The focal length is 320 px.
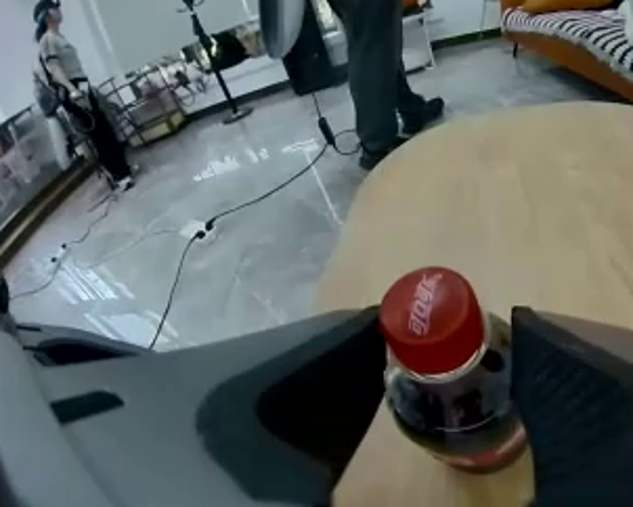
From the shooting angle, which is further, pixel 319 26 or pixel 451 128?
pixel 319 26

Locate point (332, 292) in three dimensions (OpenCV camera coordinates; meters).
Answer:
(0.015, 0.038, 0.330)

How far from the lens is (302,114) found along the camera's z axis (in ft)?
7.143

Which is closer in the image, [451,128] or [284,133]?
[451,128]

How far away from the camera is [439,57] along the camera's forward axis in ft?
6.973

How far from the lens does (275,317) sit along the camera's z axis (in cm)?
97.5

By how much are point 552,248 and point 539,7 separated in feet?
5.763

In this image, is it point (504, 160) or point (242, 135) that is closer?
point (504, 160)

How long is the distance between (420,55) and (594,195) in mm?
2256

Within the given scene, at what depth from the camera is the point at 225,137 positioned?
2450 mm

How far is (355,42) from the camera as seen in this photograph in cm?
92.5

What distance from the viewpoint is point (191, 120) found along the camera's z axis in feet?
10.773

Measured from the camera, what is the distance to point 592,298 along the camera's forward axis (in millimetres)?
190

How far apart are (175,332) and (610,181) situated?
3.998 feet

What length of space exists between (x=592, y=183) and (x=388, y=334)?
1.046 ft

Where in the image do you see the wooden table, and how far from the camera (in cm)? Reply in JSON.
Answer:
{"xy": [619, 218], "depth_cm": 20.8}

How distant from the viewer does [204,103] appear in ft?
10.343

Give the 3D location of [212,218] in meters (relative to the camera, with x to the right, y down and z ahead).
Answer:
(-0.448, -0.135, 1.454)
